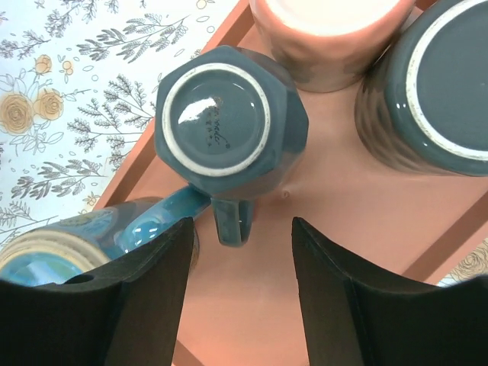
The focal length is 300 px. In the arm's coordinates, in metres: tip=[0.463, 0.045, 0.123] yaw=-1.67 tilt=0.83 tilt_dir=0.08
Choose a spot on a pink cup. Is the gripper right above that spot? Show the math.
Pink cup: pixel (325, 51)
Spot straight below the gripper: (252, 215)
Offset right in the image ≈ 0.041 m
Offset up in the image ≈ 0.084 m
Image right, in the arm's axes = (cos(yaw), sin(yaw)) = (cos(-1.67), sin(-1.67)) = (-0.099, -0.995)
Image up, in the arm's axes = (-sin(yaw), cos(yaw)) = (0.995, -0.099)
Move = offset right · image right + offset up · image up = 0.041 · (-0.099, -0.995) + 0.084 · (0.995, -0.099) = (0.080, -0.049) m
New position = tip + move = (0.463, 0.045) + (0.080, -0.049) = (0.543, -0.004) m
Distance to move = √(0.080² + (-0.049)²) = 0.094 m
Lined up (within 0.02 m)? 0.094 ≥ 0.02, so no
